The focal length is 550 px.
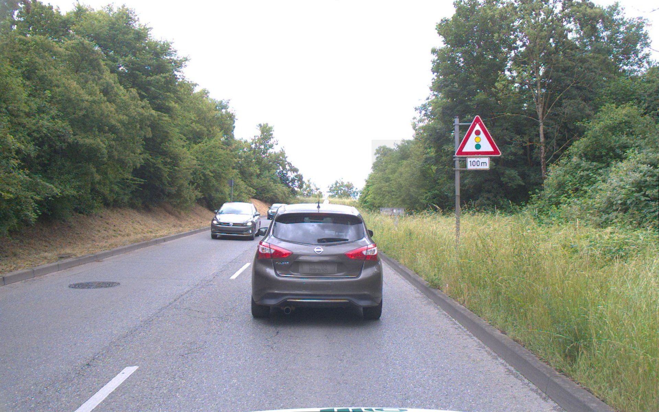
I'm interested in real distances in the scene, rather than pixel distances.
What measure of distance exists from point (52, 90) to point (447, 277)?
1154 cm

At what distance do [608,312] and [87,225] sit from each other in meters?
17.5

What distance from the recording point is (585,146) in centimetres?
2245

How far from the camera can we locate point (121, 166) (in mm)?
17435

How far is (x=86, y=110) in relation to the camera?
14.8 metres

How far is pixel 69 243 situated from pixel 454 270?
1162 cm

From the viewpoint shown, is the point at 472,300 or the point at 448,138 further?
the point at 448,138

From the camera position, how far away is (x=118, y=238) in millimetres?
19082

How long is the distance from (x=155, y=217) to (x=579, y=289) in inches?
951

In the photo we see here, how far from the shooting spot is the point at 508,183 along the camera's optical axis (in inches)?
1276

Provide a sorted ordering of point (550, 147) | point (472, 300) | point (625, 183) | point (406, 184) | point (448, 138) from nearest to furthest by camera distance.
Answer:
1. point (472, 300)
2. point (625, 183)
3. point (406, 184)
4. point (550, 147)
5. point (448, 138)

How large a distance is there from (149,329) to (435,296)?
4631 millimetres

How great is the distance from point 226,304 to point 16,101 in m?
8.21

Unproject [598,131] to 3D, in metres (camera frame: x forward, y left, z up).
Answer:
(21.78, -10.36, 2.66)

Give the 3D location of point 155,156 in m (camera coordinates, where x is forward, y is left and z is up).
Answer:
(28.65, 9.28, 2.30)

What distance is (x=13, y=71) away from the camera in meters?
13.4

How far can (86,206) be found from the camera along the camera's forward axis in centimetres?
1966

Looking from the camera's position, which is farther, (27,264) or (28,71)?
(28,71)

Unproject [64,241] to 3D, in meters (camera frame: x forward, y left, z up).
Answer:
(15.70, 7.66, -1.06)

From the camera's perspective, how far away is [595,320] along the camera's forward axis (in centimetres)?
490

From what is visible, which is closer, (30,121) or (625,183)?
(30,121)

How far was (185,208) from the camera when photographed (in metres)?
30.3

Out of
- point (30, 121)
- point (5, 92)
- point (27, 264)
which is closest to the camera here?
point (27, 264)
